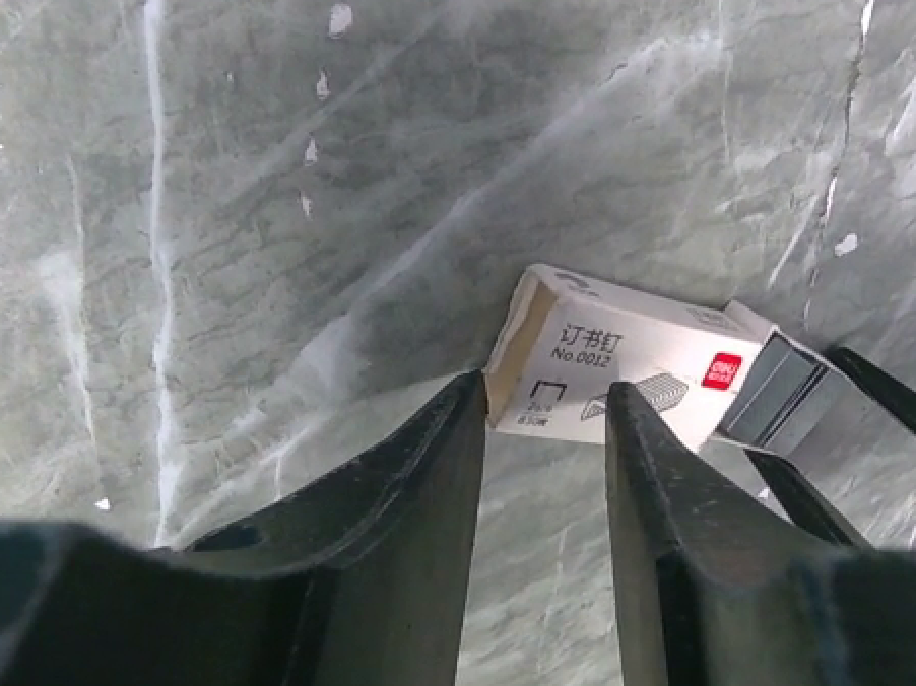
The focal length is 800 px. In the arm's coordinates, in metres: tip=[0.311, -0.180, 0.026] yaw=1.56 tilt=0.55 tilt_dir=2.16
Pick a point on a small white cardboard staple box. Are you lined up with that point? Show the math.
Small white cardboard staple box: at (581, 333)
Spot straight below the gripper: (535, 381)
Gap right in the picture ≈ 0.009 m
Gap up in the picture ≈ 0.010 m
Picture right, in the arm's axes = (cos(yaw), sin(yaw)) = (cos(1.56), sin(1.56)) = (0.011, 1.000)
Picture up, in the arm's axes = (-sin(yaw), cos(yaw)) = (-1.000, 0.011)
Move = gap right * picture right + gap up * picture up = 0.009 * (0.011, 1.000) + 0.010 * (-1.000, 0.011) = (-0.010, 0.009) m
New position = tip + move = (0.311, -0.180) + (-0.010, 0.009) = (0.301, -0.171) m
Length of the move = sqrt((-0.010)^2 + 0.009^2) = 0.013 m
Lined up (within 0.02 m)? 0.013 < 0.02, so yes
